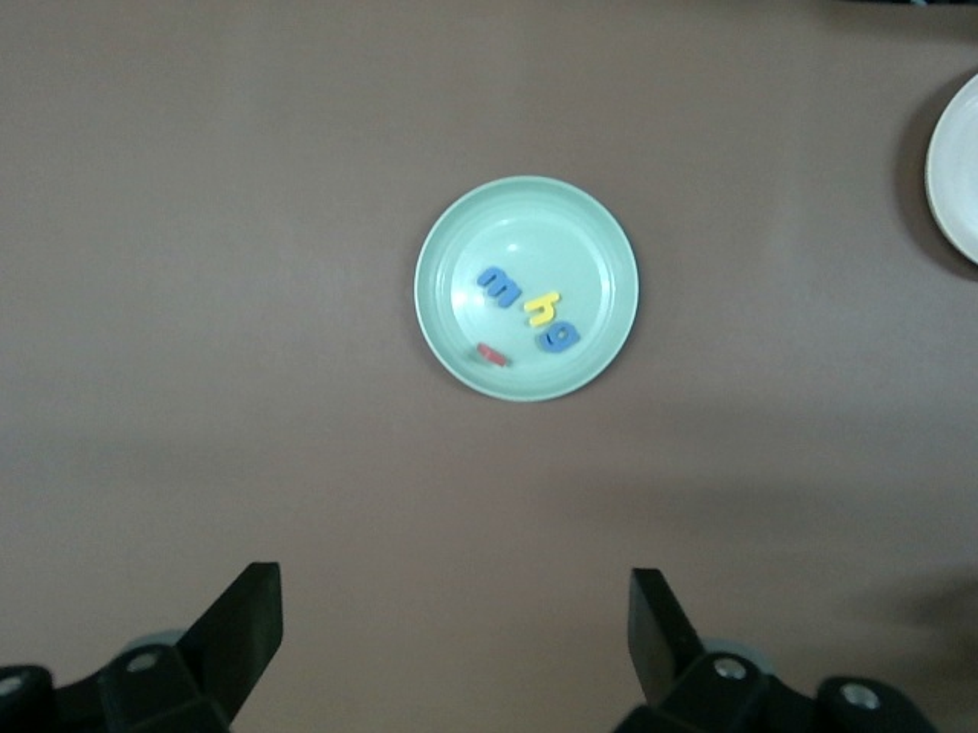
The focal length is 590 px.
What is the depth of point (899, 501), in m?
0.549
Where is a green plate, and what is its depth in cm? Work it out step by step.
Pixel: (547, 237)
Endpoints: (414, 289), (637, 289)
Apparent size = 637 - 414 = 223 px
True size ≈ 20.0 cm
Distance from the camera = focal length × true size / apparent size = 590 × 20.0 / 223 = 52.9 cm
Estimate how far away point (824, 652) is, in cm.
55.9
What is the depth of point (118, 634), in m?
0.587
